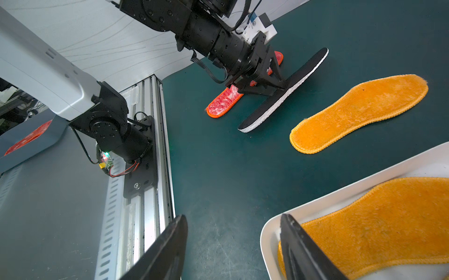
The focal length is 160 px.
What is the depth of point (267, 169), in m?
0.274
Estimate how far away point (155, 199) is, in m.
0.309
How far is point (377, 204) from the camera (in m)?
0.193
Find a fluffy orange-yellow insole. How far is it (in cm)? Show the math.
Position in the image: (378, 99)
Edge pixels: (348, 91), (364, 125)
Size in the image = √((364 - 348)² + (125 - 91)²) = 38 px
Physical size ≈ 7.1 cm
Depth = focal length · physical size / size in the image = 160 · 7.1 / 38 = 29.9 cm
